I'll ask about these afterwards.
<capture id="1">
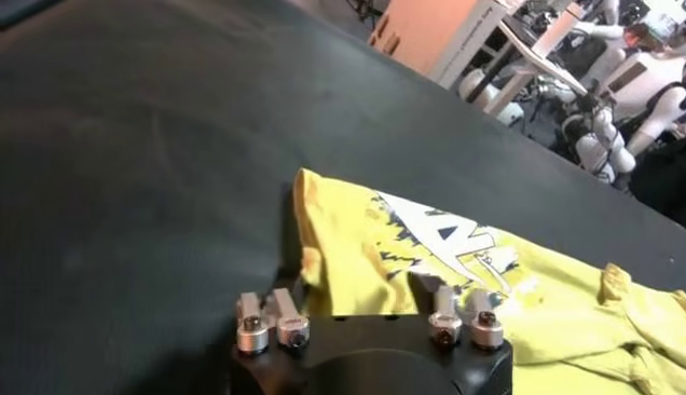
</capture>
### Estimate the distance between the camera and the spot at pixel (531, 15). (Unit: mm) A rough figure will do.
2668 mm, roughly.

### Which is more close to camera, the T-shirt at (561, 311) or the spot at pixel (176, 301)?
Closer: the spot at pixel (176, 301)

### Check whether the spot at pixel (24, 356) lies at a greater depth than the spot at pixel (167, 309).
no

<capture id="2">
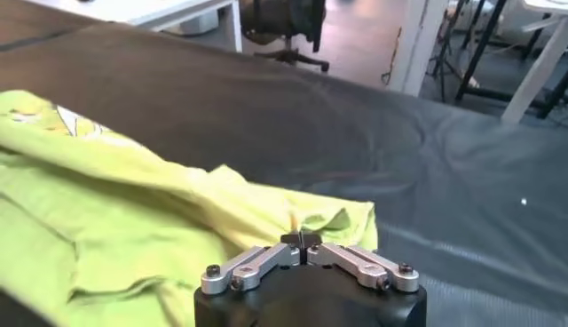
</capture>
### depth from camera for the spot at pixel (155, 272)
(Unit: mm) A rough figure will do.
Looks like 261 mm.

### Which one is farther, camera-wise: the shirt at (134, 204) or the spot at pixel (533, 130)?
The spot at pixel (533, 130) sits farther back.

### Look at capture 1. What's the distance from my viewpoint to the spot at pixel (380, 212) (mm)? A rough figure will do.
Estimated at 294 mm.

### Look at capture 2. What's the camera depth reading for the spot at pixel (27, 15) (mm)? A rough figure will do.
It's roughly 772 mm from the lens.

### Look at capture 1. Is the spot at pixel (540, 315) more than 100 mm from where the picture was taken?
yes

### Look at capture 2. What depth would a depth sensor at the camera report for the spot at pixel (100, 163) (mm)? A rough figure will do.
The spot at pixel (100, 163) sits about 304 mm away.

